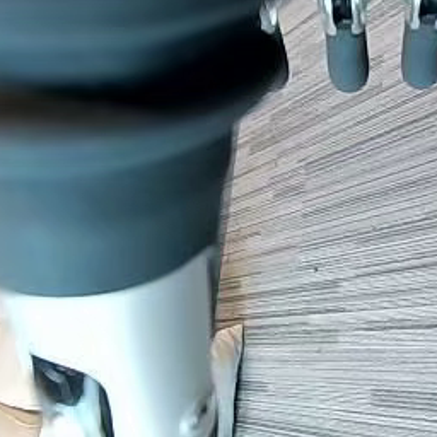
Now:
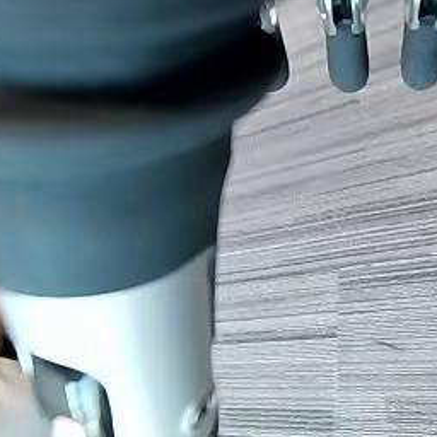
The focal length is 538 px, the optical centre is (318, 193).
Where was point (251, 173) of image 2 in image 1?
[380, 171]
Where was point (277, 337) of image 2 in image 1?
[414, 325]
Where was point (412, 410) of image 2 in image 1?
out of view
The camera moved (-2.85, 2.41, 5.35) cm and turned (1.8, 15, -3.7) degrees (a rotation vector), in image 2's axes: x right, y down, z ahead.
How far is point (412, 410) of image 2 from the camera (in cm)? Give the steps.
Same point in image 1: out of view, so can't triangulate
Depth ≈ 70.6 cm
